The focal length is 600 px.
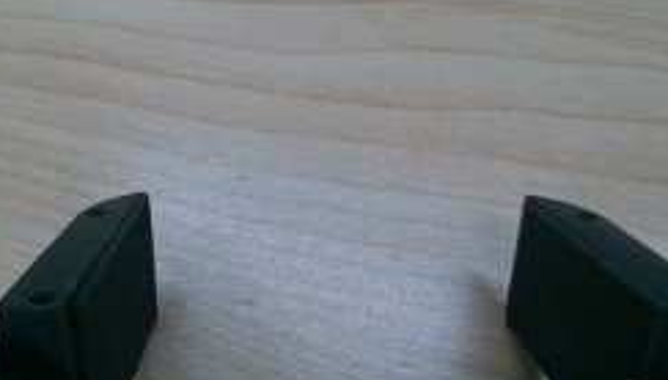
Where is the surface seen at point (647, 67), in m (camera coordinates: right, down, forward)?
(0.079, -0.031, 0.160)

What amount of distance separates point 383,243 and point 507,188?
3.2 cm

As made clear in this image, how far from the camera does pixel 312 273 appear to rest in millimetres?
125

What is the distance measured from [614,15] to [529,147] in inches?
2.07

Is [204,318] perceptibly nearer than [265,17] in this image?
Yes

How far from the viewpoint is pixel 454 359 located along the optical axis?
11.8 cm

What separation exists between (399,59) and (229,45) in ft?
0.146

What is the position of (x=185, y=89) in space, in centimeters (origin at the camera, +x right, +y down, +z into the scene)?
(-3.7, -2.5, 14.9)

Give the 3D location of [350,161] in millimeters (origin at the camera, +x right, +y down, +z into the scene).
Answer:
(3, -7, 140)

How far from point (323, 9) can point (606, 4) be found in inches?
3.03

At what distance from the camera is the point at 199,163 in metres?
0.138

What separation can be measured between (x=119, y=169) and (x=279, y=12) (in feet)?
0.202

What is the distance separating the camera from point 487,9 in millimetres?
168

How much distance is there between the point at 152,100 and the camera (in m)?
0.147

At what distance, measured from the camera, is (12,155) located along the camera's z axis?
0.452 ft

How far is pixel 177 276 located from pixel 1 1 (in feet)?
0.336

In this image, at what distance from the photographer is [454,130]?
145 mm

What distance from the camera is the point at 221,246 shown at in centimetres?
12.7

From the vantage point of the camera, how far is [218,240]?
12.7 centimetres
